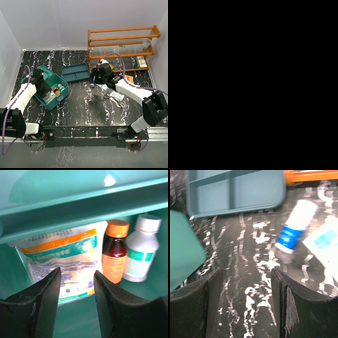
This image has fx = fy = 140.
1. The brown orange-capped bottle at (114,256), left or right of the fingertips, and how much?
4.9 centimetres to the right.
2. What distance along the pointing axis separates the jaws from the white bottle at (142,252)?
4.4 centimetres.
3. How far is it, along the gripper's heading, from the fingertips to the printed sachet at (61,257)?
0.9 centimetres.
